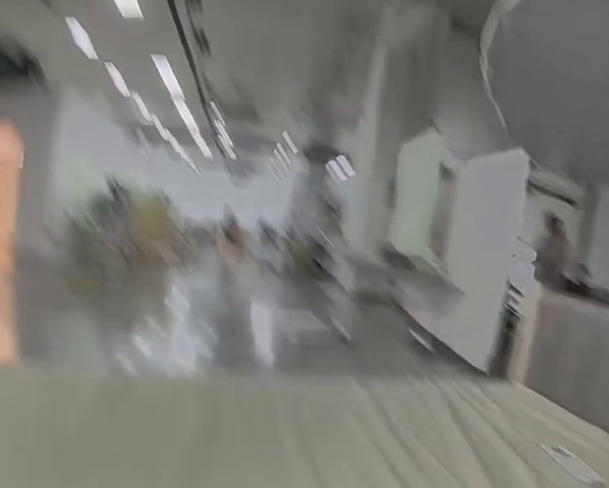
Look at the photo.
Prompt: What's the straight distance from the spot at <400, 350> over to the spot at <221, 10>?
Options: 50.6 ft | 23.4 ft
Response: 23.4 ft

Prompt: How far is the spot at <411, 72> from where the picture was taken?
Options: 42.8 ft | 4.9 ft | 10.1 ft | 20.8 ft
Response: 20.8 ft

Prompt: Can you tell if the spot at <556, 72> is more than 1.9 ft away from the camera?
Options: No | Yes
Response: Yes

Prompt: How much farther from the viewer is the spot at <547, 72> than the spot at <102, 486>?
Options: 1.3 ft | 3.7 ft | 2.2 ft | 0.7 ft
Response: 2.2 ft

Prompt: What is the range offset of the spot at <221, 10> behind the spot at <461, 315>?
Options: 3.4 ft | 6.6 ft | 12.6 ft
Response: 12.6 ft

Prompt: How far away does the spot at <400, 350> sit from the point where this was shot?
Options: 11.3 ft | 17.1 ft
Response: 11.3 ft

